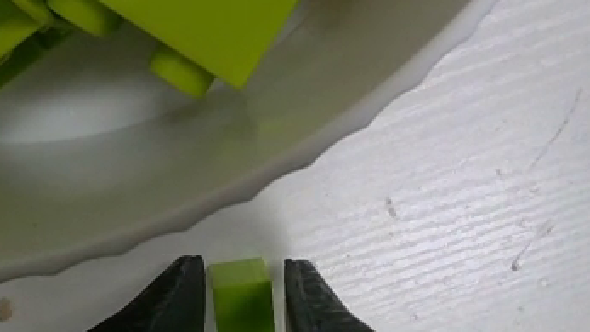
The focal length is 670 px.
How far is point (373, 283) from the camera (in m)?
0.163
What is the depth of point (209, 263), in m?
0.156
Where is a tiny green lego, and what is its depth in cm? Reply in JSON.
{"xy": [238, 281], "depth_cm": 14.6}
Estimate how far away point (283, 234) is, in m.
0.157
